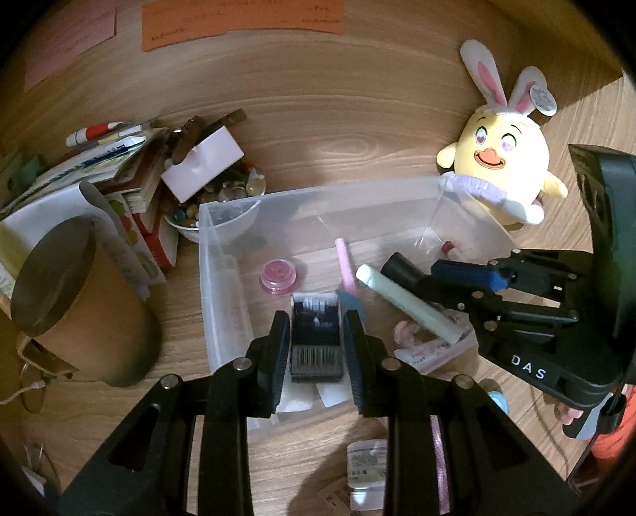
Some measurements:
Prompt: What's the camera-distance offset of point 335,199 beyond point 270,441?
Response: About 77 millimeters

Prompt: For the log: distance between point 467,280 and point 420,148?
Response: About 266 millimeters

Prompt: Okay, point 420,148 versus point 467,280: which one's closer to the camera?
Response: Point 467,280

